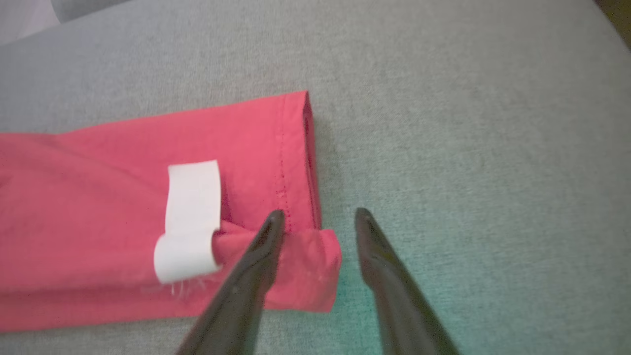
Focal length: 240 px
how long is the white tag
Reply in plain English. At its longest, the white tag measures roughly 5.8 cm.
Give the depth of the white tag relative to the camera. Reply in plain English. In camera coordinates, the white tag has a depth of 11.9 cm.
